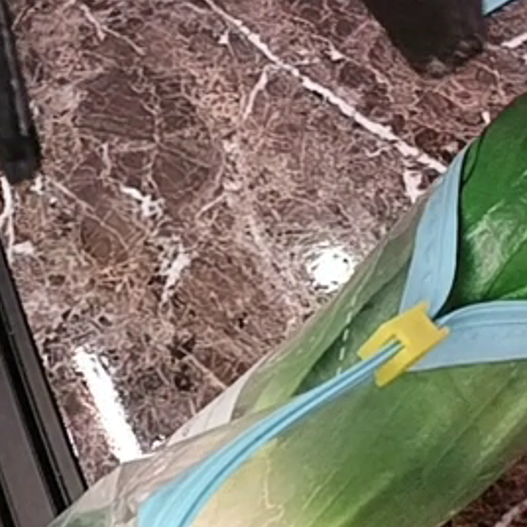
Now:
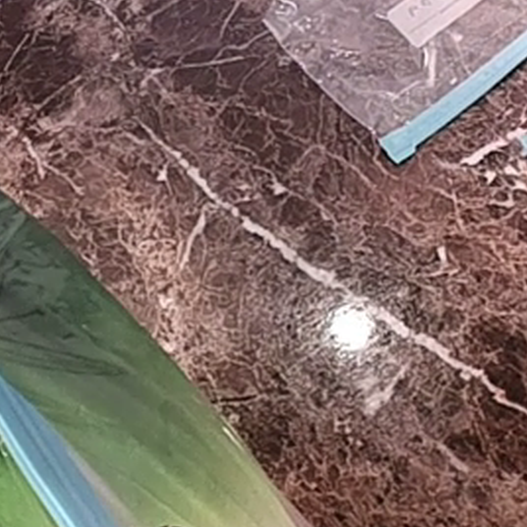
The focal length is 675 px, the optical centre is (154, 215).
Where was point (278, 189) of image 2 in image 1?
[335, 55]
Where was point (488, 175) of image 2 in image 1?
[526, 58]
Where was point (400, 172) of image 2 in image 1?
hidden
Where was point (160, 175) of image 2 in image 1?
[221, 39]
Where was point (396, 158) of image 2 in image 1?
hidden
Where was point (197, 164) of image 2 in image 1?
[258, 31]
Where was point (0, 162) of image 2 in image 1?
[57, 26]
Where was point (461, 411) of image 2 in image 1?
hidden
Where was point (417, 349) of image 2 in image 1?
hidden
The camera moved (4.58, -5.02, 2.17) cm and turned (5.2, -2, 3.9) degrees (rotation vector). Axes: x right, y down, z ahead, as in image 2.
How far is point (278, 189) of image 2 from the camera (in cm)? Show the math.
Match in image 1: (335, 55)
Lens distortion: too large to triangulate
Depth by eye ≈ 34.6 cm
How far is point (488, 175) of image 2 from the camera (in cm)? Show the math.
Match in image 1: (526, 58)
Lens distortion: too large to triangulate
Depth by eye ≈ 29.8 cm
